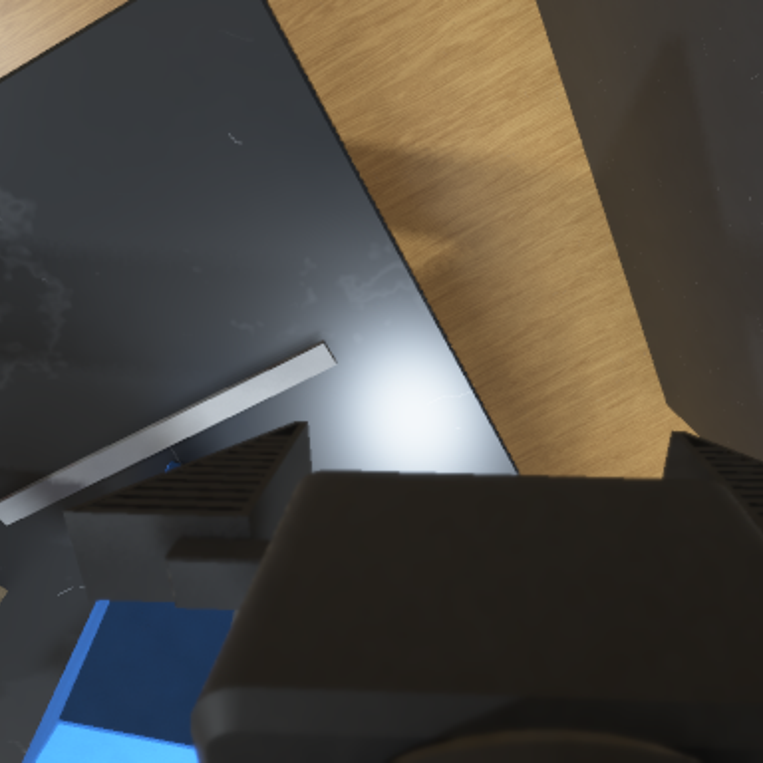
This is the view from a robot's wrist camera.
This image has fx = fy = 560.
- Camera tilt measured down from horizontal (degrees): 62
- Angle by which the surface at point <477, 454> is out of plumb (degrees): 90
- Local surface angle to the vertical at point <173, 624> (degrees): 0
